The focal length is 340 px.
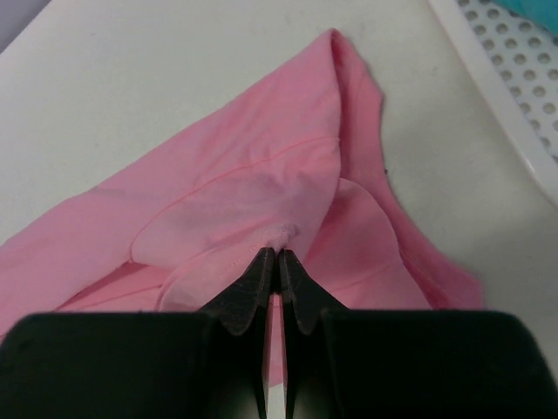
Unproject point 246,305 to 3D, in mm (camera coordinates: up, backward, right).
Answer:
(-24, -84, -8)

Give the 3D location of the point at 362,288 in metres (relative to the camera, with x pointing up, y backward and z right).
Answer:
(-0.054, -0.230, 0.057)

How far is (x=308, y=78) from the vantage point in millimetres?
265

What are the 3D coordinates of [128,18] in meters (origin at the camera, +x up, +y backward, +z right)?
(0.200, -0.359, -0.157)

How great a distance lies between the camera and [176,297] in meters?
0.274

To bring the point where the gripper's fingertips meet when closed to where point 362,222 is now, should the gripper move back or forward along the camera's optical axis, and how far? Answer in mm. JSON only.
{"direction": "forward", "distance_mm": 85}

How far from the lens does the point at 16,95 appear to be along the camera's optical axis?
428mm

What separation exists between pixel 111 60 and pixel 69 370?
1.337 ft

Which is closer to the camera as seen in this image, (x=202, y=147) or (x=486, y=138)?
(x=486, y=138)

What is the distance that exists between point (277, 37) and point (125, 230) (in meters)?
0.215

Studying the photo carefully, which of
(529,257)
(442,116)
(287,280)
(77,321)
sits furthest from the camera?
(442,116)

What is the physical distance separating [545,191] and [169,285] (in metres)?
0.270

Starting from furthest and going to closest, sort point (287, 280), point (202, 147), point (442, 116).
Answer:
point (202, 147)
point (442, 116)
point (287, 280)

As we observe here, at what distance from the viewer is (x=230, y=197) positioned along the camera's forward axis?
27.4 cm

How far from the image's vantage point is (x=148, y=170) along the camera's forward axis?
0.317 metres

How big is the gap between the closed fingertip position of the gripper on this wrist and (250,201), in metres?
0.121

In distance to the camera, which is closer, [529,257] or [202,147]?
[529,257]

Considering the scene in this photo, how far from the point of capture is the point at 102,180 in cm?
35.1

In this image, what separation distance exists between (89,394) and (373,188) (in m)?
0.230

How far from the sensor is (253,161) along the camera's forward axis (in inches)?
10.86

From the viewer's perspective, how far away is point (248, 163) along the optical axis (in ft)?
0.909

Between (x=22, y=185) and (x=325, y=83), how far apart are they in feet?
1.241

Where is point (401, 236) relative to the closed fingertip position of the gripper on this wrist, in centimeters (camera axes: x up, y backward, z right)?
(0.0, -8.0, 8.6)

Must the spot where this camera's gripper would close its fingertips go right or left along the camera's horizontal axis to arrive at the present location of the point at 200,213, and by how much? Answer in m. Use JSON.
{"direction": "left", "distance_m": 0.060}

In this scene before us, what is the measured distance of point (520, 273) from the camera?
205 millimetres

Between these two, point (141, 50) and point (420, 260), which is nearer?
point (420, 260)

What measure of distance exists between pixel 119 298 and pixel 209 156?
150mm
